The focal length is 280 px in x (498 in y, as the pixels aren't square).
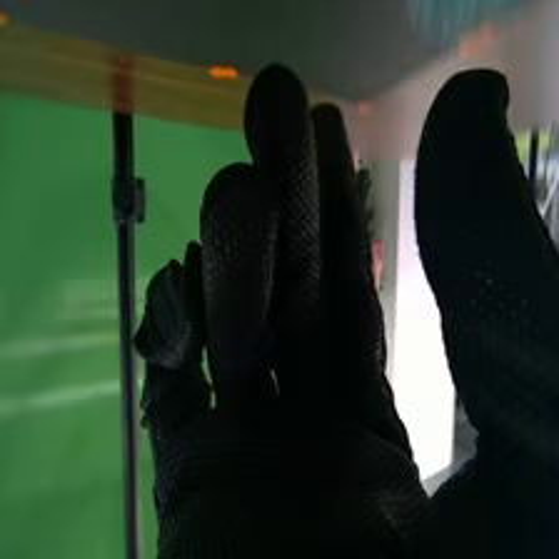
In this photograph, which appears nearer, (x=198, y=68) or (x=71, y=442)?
(x=198, y=68)

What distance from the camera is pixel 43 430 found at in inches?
39.64

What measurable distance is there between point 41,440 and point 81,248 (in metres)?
0.411

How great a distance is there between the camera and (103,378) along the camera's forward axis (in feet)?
3.552

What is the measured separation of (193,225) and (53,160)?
0.486 metres

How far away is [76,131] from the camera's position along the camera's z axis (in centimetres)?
100.3

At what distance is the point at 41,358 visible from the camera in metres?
0.996

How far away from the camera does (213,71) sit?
24.3cm

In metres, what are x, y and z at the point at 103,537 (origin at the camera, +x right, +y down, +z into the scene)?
(-0.715, 0.587, 1.119)

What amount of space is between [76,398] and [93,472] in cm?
18.2

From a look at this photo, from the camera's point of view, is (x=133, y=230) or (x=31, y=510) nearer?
(x=133, y=230)

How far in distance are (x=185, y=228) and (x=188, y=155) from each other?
0.164 m

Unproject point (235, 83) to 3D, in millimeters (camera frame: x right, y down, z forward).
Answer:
(-43, -101, 262)

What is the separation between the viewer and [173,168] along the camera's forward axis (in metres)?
1.110

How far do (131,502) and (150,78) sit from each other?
284 mm

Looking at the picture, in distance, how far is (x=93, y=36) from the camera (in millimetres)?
202

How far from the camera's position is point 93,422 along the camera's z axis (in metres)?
1.077

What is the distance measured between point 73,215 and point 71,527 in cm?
66.6

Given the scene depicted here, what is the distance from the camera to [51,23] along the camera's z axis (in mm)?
191

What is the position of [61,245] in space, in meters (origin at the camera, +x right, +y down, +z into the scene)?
(-0.795, -0.064, 1.005)

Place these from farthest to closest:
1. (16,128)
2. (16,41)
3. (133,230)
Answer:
(16,128), (133,230), (16,41)

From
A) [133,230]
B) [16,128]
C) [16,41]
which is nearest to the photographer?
[16,41]

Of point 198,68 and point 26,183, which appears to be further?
point 26,183
